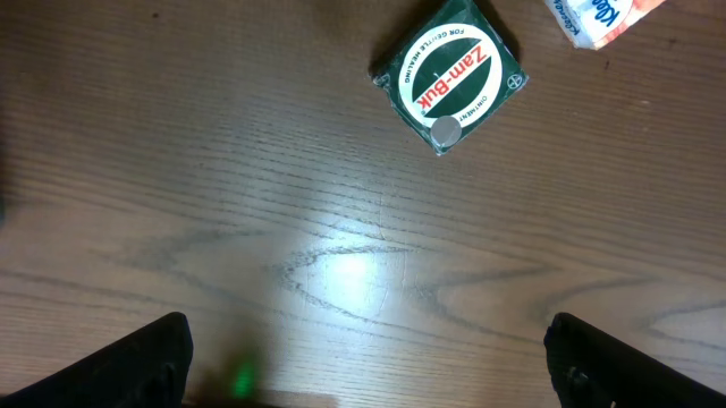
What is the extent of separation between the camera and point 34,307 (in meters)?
0.286

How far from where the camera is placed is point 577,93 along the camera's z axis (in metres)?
0.226

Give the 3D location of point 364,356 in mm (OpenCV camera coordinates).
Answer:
(-1, 131, 318)

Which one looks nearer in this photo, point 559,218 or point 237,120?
point 237,120

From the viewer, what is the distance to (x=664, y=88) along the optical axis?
0.226m

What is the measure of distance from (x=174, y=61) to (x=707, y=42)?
31.3 cm

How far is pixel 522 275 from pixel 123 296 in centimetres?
31.1

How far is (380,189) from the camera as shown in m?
0.250

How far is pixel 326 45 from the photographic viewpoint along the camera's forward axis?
0.211 metres

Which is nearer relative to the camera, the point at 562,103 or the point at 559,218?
the point at 562,103

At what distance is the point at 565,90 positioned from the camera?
0.225 metres

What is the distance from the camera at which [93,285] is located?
278mm

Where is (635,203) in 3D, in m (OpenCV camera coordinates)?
(0.192, -0.001, 0.260)

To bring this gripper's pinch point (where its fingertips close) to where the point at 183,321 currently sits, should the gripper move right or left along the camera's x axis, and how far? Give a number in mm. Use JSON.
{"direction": "left", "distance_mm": 45}

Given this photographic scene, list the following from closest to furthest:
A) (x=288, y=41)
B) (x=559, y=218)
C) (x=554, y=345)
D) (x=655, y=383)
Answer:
(x=655, y=383), (x=554, y=345), (x=288, y=41), (x=559, y=218)

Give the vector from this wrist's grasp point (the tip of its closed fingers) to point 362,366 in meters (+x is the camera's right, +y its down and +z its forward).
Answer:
(-0.002, 0.109, 0.229)

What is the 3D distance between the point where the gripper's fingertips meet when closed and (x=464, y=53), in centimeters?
15.7

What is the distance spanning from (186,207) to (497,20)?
0.229 m

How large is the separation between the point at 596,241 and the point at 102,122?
347 mm

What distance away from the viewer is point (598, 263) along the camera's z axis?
0.925 feet

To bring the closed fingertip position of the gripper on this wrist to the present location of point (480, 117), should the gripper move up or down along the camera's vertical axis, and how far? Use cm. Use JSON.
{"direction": "up", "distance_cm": 8.3}

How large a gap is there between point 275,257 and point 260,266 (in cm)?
1.4

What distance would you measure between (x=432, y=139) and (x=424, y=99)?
0.024 metres

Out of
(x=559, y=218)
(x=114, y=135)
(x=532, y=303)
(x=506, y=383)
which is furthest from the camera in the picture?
(x=506, y=383)

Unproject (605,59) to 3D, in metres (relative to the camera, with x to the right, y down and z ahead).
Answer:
(0.143, -0.087, 0.218)

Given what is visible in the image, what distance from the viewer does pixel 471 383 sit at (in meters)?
0.337

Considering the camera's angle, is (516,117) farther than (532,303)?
No
